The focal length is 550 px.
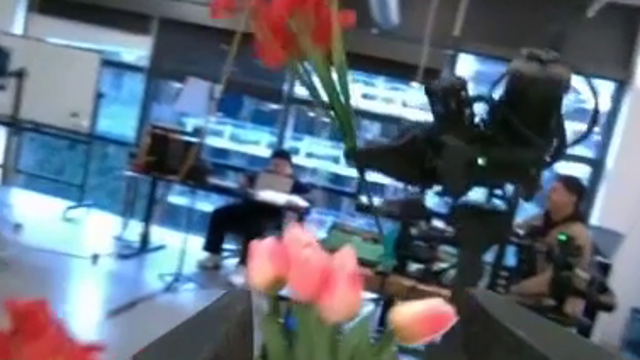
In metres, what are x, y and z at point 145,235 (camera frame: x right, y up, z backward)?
(-1.520, -0.482, -4.717)

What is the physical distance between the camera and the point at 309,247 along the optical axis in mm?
416

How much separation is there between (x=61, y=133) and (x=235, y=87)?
1.745 meters

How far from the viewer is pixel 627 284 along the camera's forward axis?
4.353 meters

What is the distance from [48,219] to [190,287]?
1733 mm

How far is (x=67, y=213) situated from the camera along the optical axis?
5.116m

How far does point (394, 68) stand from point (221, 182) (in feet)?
6.068

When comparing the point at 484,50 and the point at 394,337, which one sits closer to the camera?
the point at 394,337

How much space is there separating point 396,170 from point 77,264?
3.952 meters

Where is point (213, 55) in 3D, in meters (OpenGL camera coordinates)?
(-0.974, 1.124, -5.058)

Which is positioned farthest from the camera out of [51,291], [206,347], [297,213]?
[297,213]

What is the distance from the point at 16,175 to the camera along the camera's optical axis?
5.174 m

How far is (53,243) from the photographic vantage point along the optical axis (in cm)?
428.9

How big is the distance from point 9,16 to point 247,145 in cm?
228.4

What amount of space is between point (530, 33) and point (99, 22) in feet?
12.738

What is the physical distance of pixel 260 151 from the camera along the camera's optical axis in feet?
15.591

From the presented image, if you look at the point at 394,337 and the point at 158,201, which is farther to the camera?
the point at 158,201

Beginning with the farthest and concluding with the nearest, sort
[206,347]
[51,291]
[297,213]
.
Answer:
[297,213]
[51,291]
[206,347]

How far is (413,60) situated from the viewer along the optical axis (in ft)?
16.266

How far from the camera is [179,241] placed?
15.497ft

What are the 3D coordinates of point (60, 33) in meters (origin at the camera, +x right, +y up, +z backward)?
(-2.431, 1.367, -5.171)

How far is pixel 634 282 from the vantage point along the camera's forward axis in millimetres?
4324

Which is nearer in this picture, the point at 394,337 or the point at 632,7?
the point at 394,337
